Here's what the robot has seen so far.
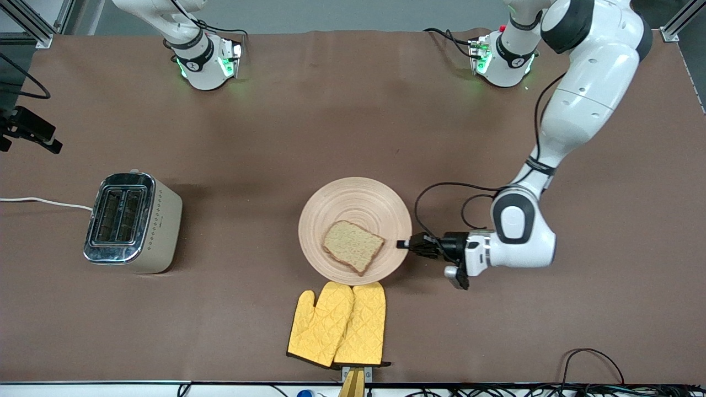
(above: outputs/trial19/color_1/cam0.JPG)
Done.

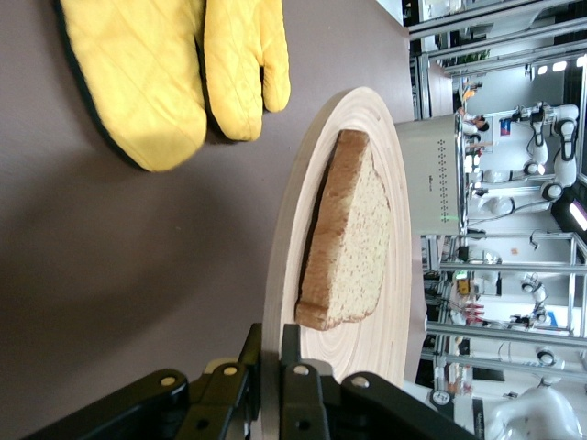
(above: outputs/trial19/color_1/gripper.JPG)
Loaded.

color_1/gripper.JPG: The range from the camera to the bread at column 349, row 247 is 0.206m.
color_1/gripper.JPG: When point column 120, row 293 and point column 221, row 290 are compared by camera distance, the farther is point column 221, row 290.
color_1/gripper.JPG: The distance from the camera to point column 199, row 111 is 0.264m.
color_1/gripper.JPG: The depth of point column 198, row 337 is 0.281m.
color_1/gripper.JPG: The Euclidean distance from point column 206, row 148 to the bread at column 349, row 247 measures 0.158m.
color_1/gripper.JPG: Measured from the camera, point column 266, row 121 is 0.382m away.
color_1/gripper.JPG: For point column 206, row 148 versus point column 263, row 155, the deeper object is point column 263, row 155.
